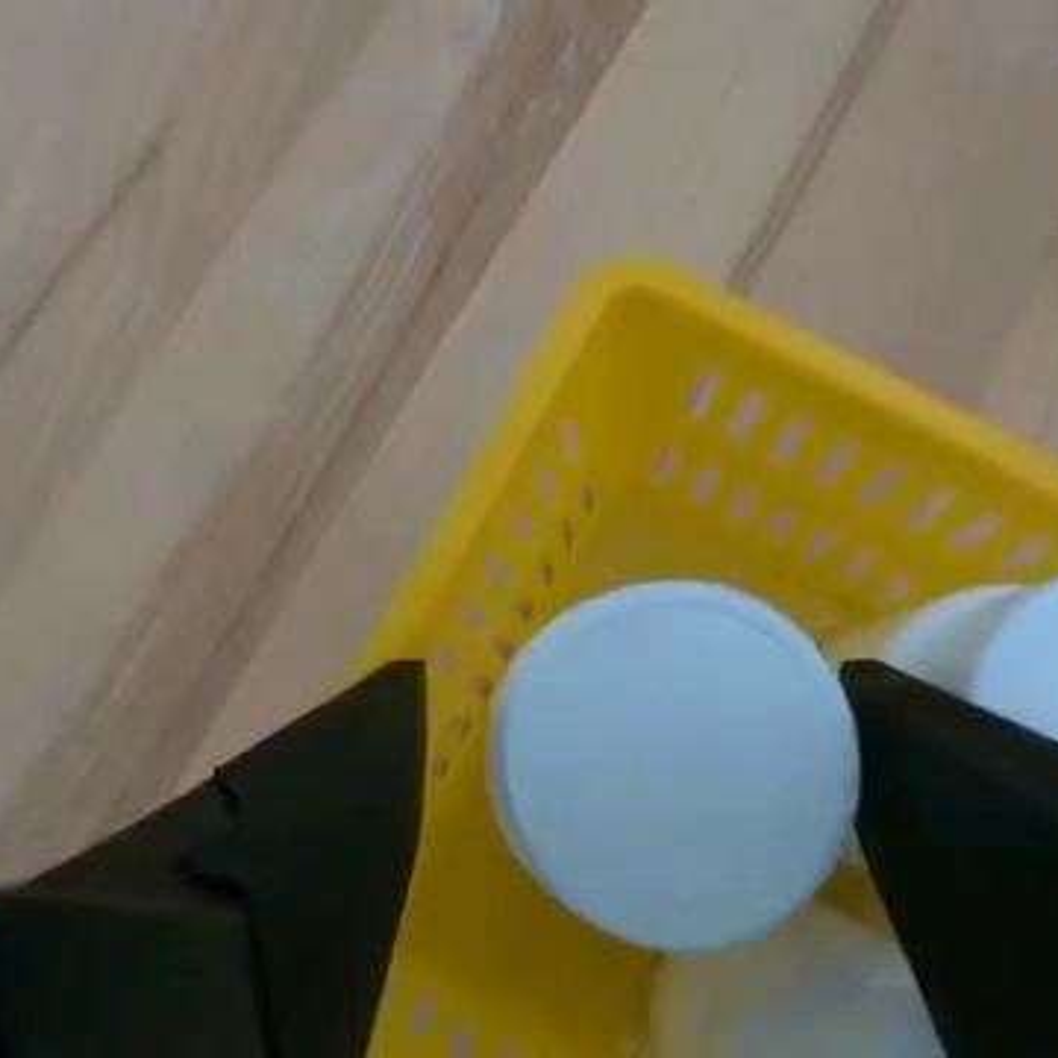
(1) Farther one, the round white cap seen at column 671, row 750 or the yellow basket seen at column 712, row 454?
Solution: the yellow basket
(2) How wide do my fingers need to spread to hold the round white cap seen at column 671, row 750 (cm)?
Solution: 4 centimetres
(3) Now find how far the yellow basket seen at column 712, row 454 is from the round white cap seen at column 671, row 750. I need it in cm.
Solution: 7 centimetres
